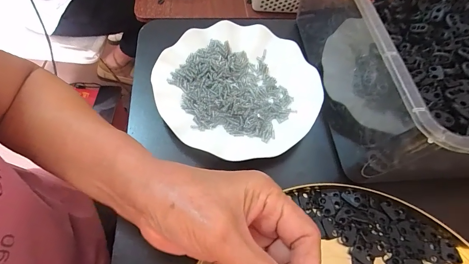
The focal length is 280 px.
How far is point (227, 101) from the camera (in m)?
0.32
